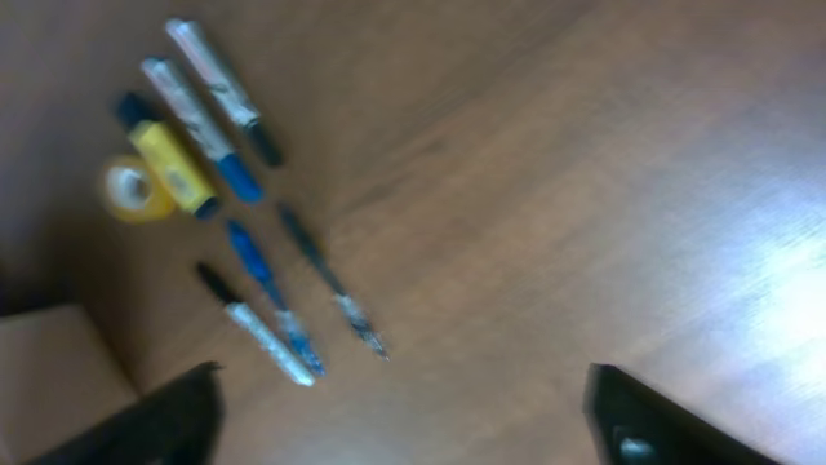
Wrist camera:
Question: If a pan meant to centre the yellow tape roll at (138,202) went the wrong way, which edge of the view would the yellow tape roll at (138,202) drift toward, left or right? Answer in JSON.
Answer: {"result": "left"}

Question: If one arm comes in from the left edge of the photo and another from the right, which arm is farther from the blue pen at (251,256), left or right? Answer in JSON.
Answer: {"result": "right"}

